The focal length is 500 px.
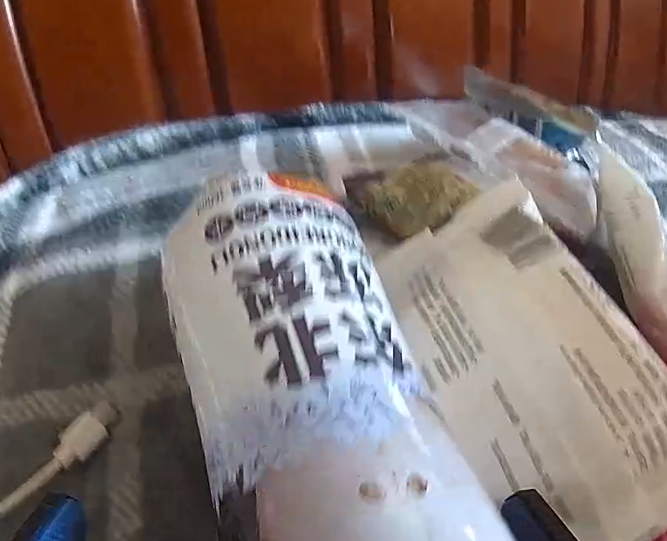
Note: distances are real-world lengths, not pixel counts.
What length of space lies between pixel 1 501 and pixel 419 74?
1.283 ft

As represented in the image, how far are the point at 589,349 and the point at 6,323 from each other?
0.23 m

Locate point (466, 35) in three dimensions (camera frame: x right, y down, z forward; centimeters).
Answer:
(11.1, -19.7, 37.5)

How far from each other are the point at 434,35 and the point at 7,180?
337mm

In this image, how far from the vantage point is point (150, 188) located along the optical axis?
0.898ft

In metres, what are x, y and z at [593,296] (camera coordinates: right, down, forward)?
(0.084, 0.005, 0.147)

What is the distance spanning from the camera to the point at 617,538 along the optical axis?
4.16 inches

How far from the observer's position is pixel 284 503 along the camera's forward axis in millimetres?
83

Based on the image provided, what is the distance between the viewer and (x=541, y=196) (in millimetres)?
211

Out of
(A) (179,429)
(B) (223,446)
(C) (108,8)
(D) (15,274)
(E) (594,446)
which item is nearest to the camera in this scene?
(B) (223,446)

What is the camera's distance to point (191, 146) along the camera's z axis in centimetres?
32.6

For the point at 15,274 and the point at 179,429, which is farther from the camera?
the point at 15,274

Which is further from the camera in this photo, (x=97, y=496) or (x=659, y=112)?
(x=659, y=112)

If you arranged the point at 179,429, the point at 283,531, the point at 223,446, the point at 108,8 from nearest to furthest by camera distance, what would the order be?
the point at 283,531 → the point at 223,446 → the point at 179,429 → the point at 108,8

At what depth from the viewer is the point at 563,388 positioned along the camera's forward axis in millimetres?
135

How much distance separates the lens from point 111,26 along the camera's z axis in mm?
288

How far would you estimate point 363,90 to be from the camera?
378mm

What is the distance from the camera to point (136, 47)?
0.990ft

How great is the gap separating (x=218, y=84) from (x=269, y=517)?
322 mm

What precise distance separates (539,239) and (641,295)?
0.158ft

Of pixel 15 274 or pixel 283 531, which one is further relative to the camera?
pixel 15 274

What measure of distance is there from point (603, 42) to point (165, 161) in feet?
1.36

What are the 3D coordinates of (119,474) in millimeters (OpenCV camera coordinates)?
(-71, 66, 146)
